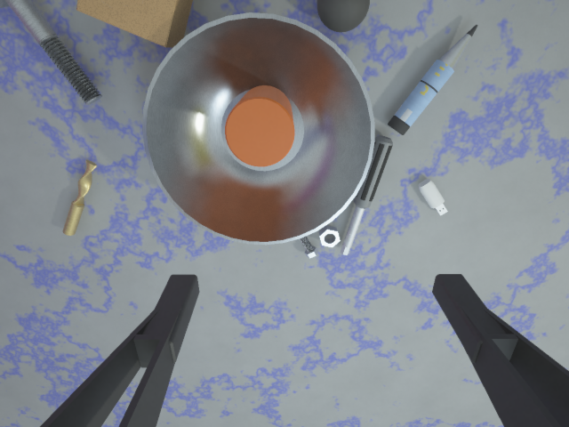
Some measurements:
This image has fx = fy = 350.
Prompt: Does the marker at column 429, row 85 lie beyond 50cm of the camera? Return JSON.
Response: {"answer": false}

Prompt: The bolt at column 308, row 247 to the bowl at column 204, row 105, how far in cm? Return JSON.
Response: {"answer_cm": 17.4}

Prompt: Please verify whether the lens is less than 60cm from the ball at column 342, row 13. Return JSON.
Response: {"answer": true}

